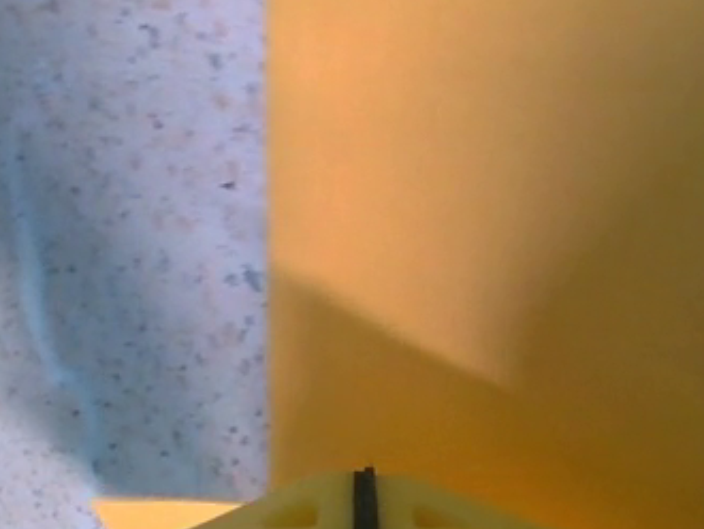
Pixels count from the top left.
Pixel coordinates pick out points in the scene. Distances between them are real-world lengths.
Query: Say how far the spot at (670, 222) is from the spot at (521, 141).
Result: 2 centimeters
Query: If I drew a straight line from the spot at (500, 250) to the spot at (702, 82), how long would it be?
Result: 3 centimeters
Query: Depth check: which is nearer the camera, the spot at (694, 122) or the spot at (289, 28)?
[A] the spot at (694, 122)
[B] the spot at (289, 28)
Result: [A]
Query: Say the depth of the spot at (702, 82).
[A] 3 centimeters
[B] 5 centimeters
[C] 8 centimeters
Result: [C]
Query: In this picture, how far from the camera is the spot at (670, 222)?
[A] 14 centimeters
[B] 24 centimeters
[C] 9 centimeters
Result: [C]
